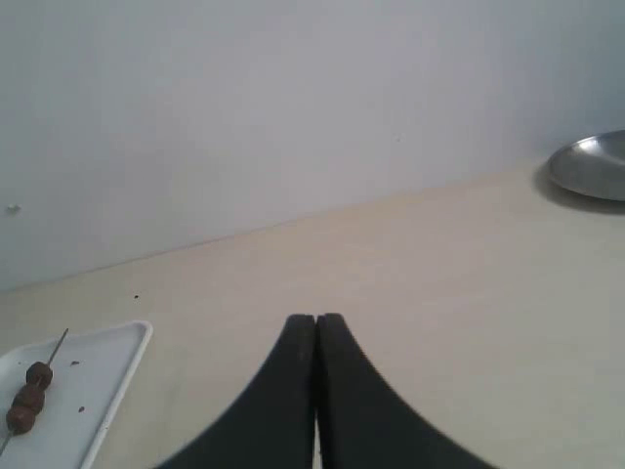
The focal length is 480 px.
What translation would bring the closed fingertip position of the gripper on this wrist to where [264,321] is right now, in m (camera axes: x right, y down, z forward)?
(-0.050, 0.076, 0.376)

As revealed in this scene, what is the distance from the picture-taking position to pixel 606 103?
2.041 ft

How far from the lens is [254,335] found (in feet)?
1.579

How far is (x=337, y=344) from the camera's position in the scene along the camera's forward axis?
0.099 meters

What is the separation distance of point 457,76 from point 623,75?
210 millimetres

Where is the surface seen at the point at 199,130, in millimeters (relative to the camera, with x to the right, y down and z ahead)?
(-143, -109, 618)

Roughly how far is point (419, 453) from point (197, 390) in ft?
1.340

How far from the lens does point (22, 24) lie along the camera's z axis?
0.554 metres

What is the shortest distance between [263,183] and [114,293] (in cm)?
23.9

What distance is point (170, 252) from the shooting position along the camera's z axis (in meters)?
0.689

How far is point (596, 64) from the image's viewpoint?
1.961 ft

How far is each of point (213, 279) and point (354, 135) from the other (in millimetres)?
258

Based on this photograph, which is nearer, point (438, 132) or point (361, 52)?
point (361, 52)

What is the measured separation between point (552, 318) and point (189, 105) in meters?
0.461

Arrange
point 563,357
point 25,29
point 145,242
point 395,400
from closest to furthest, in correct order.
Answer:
point 395,400 < point 563,357 < point 25,29 < point 145,242

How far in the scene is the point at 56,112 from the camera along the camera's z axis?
605mm

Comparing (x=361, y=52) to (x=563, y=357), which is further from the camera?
(x=361, y=52)

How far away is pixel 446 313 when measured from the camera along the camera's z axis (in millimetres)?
440

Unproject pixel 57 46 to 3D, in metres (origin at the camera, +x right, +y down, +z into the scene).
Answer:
(-0.296, -0.197, 0.567)

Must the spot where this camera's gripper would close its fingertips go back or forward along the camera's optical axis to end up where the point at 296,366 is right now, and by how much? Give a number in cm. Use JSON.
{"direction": "back", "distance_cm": 3.0}

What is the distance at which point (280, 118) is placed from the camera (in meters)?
0.613

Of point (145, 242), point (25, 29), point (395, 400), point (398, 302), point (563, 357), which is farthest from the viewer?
point (145, 242)

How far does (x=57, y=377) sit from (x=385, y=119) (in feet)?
1.555

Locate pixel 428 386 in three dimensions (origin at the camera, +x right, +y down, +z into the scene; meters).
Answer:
(0.091, 0.133, 0.376)

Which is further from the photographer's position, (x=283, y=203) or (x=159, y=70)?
(x=283, y=203)

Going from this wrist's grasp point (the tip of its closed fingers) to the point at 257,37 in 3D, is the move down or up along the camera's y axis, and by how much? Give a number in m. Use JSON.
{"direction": "up", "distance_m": 0.241}

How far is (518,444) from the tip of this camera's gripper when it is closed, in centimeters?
26.5
